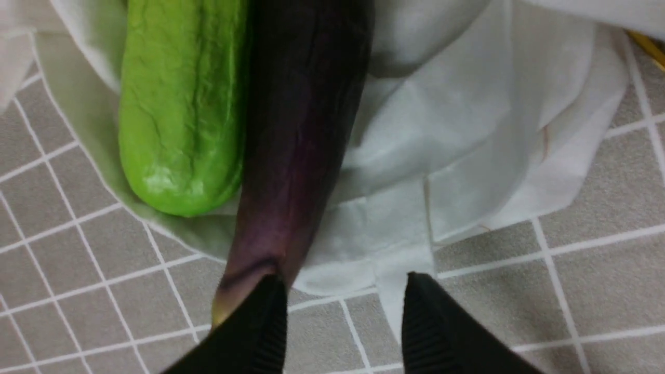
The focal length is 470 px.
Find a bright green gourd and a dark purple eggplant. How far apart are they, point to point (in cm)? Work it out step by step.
Bright green gourd: pixel (181, 104), depth ≈ 15.0 cm
Dark purple eggplant: pixel (306, 129), depth ≈ 15.2 cm
Difference across the image ≈ 4.0 cm
Depth difference = 15.2 - 15.0 = 0.2 cm
Total distance = √(difference across the image² + depth difference²) = √(4.0² + 0.2²) = 4.0 cm
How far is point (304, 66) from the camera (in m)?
0.150
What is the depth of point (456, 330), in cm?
8.6
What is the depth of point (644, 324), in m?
0.180
